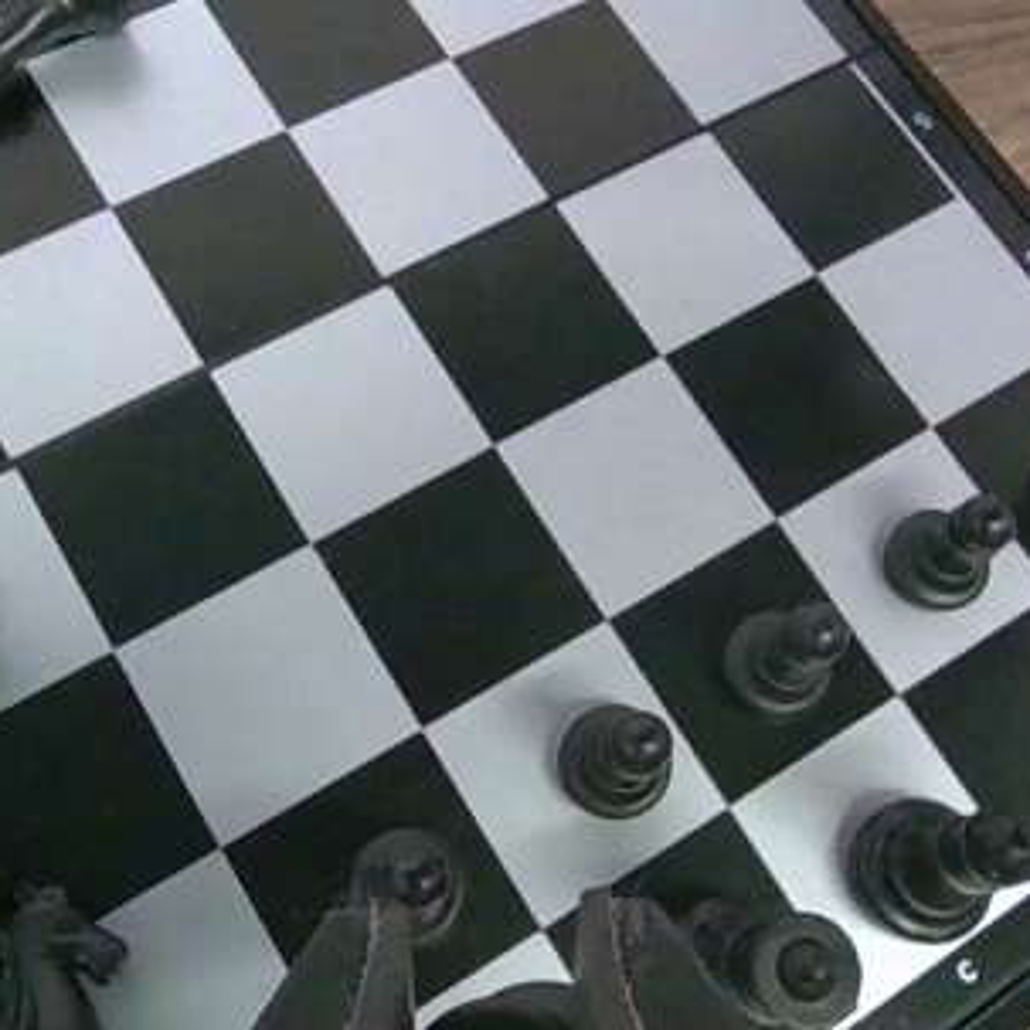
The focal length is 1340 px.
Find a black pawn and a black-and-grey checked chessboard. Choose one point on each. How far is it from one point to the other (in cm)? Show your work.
Black pawn: at (939, 555), depth ≈ 19.5 cm
Black-and-grey checked chessboard: at (494, 300), depth ≈ 21.3 cm
Difference in the image plane ≈ 7.6 cm
Depth difference = 21.3 − 19.5 = 1.8 cm
Straight-line distance = √(difference in the image plane² + depth difference²) = √(7.6² + 1.8²) = 7.8 cm
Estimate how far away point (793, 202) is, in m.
0.225
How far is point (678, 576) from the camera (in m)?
0.200
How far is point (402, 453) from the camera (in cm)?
20.2
